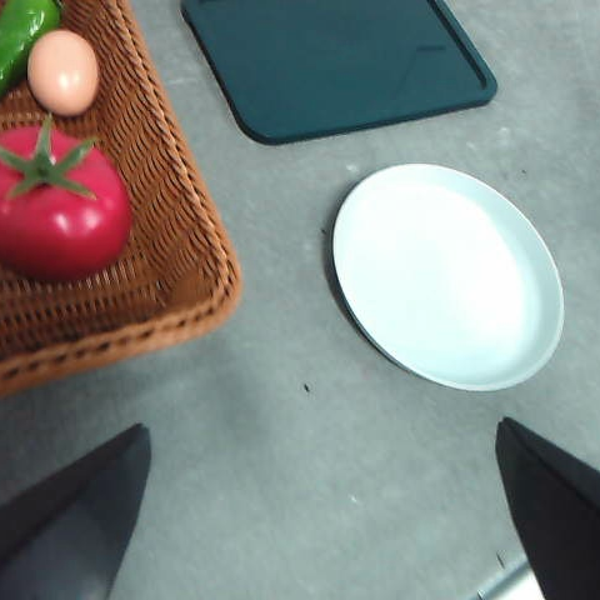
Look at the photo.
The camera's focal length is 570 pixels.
How far should I advance the hand so its fingertips are level with the wicker basket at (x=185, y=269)?
21.7 centimetres.
How much more forward travel do the fingers need to be level with the dark tray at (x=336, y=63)?
43.9 centimetres.
How far are the fingers' ends from the egg?
33.4 centimetres.
From the wrist camera view, is the plate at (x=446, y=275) on the gripper's left side? Yes or no?
No.
What advance is still needed to bring the fingertips level with the plate?
31.1 centimetres.
